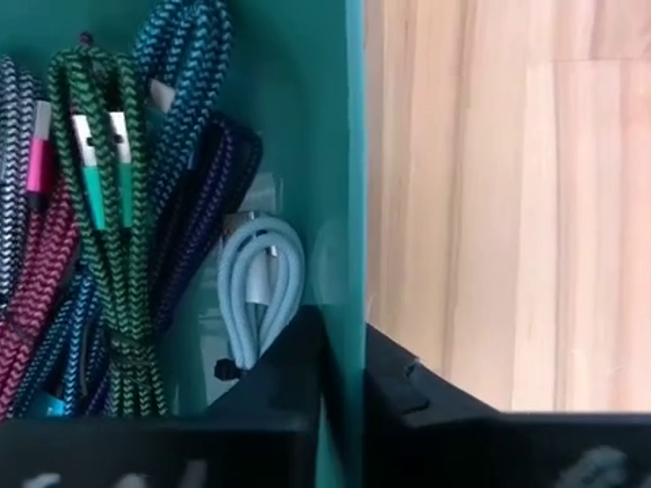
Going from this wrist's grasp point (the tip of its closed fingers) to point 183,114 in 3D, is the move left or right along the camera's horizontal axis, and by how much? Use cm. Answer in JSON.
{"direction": "left", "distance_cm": 3.9}

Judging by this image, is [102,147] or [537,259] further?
[537,259]

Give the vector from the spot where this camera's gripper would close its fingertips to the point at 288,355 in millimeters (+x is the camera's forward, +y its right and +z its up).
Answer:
(-33, -8, 0)

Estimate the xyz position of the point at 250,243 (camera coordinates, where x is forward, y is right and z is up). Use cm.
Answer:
(12.4, -2.1, 0.0)

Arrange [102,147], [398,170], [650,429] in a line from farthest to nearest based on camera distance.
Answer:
1. [398,170]
2. [102,147]
3. [650,429]

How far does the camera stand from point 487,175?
148 mm

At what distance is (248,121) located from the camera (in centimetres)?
12.9

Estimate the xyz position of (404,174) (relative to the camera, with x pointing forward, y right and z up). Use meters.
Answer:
(0.148, 0.025, 0.023)

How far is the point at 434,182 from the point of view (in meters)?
0.148

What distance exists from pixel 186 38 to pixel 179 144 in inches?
1.07

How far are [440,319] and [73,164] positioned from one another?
0.121 meters

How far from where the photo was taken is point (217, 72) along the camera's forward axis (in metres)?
0.116

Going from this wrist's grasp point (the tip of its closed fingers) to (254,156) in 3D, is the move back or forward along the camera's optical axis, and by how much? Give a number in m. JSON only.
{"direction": "forward", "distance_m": 0.020}

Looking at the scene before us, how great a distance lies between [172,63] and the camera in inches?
4.50

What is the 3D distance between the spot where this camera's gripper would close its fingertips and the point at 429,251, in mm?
54

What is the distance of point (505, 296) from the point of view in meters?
0.151

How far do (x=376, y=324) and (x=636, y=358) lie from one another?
0.085 m

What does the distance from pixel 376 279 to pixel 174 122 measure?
0.261 ft

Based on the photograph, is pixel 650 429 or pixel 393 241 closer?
pixel 650 429

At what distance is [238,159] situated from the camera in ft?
0.413

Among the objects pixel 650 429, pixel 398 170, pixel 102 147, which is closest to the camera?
pixel 650 429

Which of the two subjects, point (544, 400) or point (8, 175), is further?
point (544, 400)

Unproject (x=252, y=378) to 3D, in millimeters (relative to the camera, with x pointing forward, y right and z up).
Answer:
(68, -11, -21)

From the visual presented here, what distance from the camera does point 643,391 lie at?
153 millimetres

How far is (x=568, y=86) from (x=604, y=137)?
0.020m

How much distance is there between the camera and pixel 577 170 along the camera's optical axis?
148 millimetres
